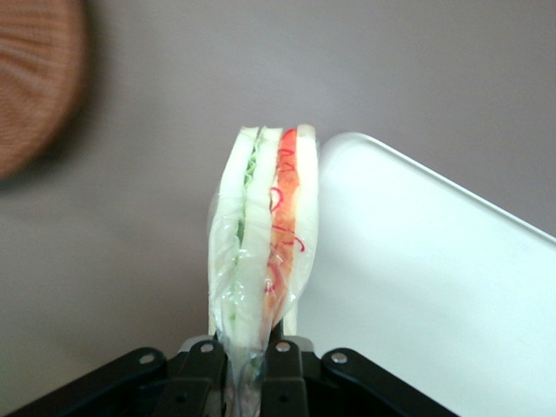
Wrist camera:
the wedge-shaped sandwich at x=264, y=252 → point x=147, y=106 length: 264 mm.
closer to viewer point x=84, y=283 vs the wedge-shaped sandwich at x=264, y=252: The wedge-shaped sandwich at x=264, y=252.
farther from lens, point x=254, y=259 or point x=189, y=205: Point x=189, y=205.
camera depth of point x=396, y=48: 315 mm.
